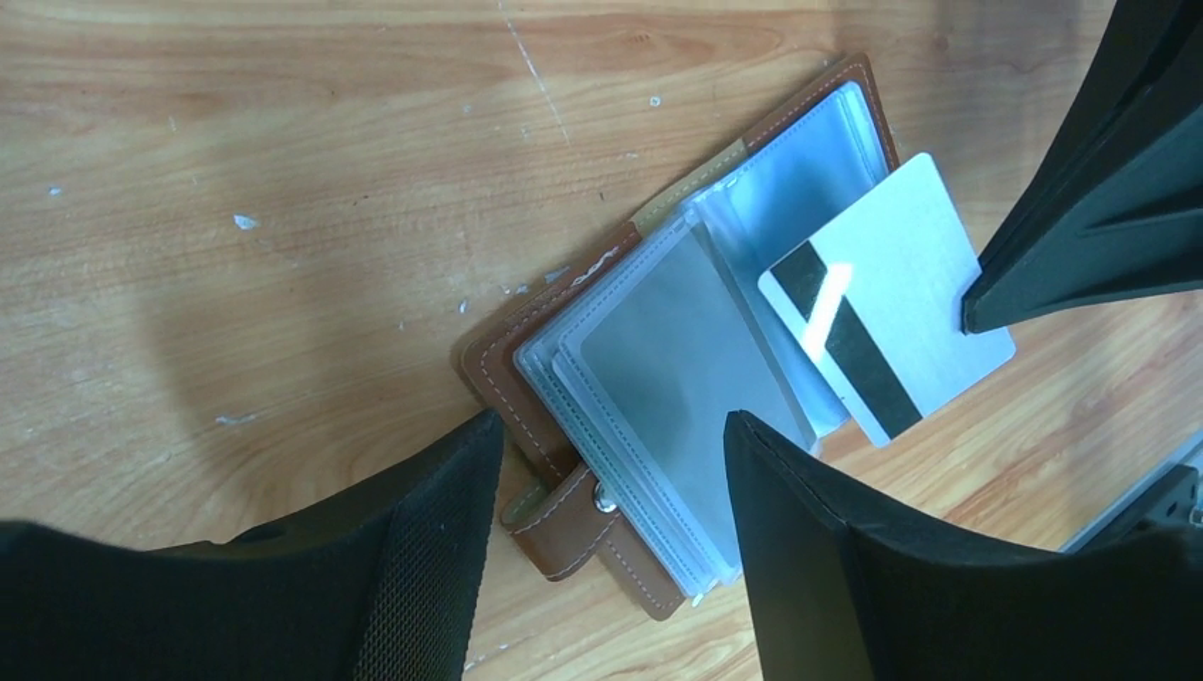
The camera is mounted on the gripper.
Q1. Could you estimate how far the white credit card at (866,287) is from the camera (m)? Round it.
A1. About 0.17 m.

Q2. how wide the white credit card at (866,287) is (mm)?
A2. Probably around 55 mm.

